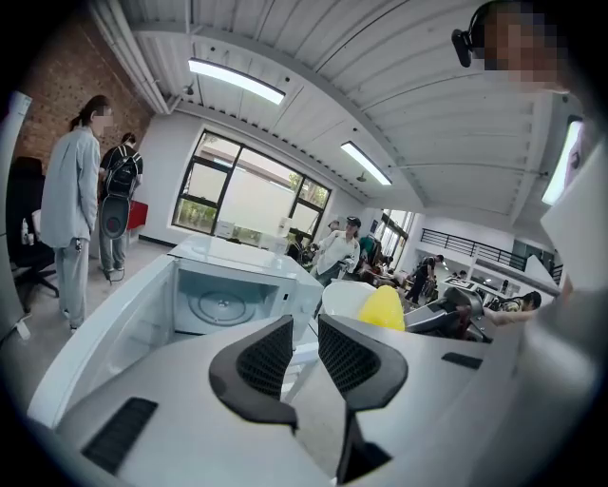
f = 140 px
how far is it the turntable at pixel (219, 306) to the spot at (324, 176)
Answer in m. Answer: 3.65m
how far is it the spot at (358, 178) to the spot at (311, 330)
Answer in m. Answer: 2.74m
how far is it the spot at (366, 247) to the spot at (421, 190)
Answer in m. Answer: 2.38m
how far is it the spot at (429, 189) to the spot at (301, 112)
Answer in m. Answer: 2.76m
How far does the camera sit from the turntable at pixel (219, 306)? Answer in m. Answer: 0.47m
